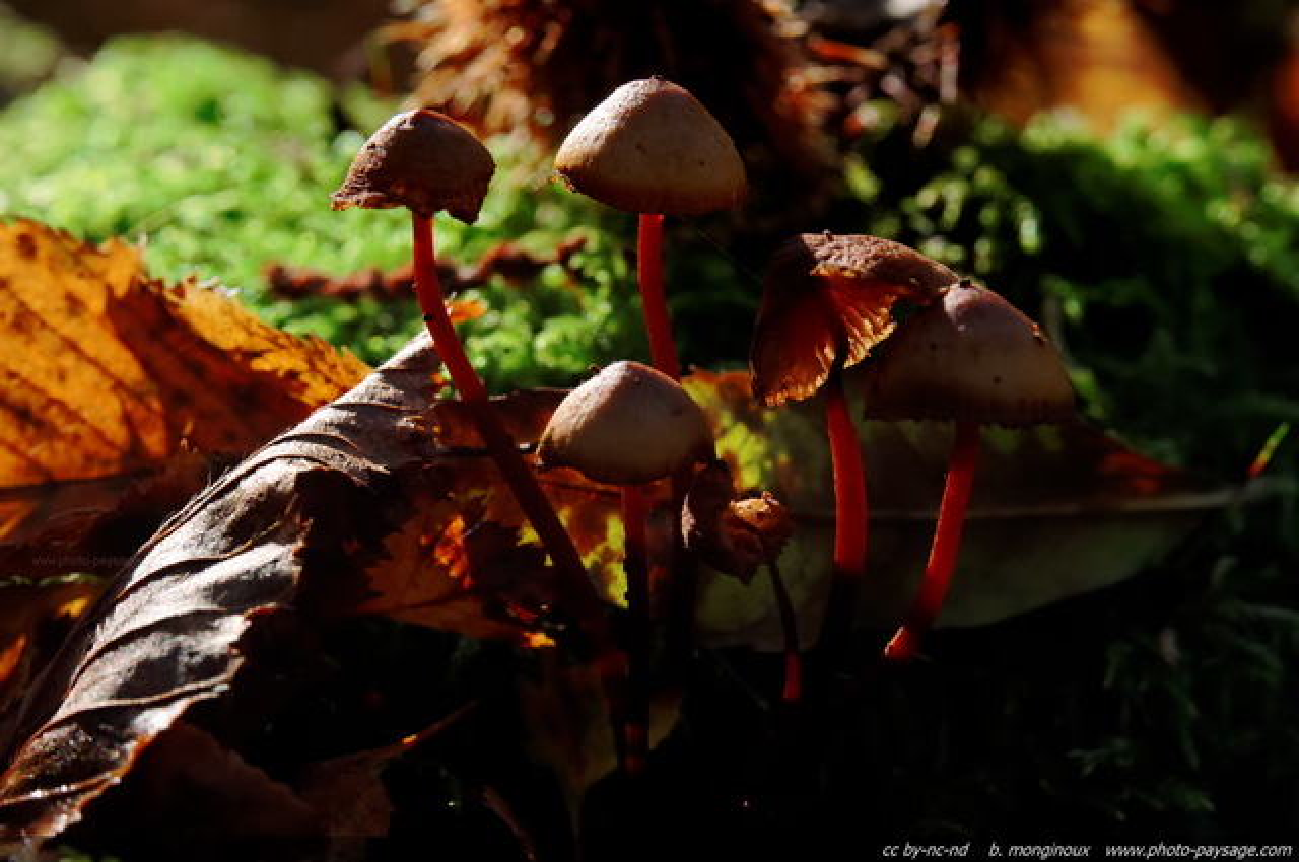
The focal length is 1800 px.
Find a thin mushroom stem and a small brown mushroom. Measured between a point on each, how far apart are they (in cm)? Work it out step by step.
Thin mushroom stem: at (518, 471), depth ~ 17.1 cm
Small brown mushroom: at (459, 189), depth ~ 16.2 cm
Gap in the image plane ~ 2.6 cm
Depth gap = 17.1 - 16.2 = 0.9 cm
Total distance = sqrt(gap in the image plane**2 + depth gap**2) = sqrt(2.6**2 + 0.9**2) = 2.8 cm
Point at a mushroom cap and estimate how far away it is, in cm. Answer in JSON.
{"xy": [969, 366], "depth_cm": 15.5}
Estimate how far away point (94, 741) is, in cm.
15.5
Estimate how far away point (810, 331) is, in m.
0.173
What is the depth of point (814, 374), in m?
0.177
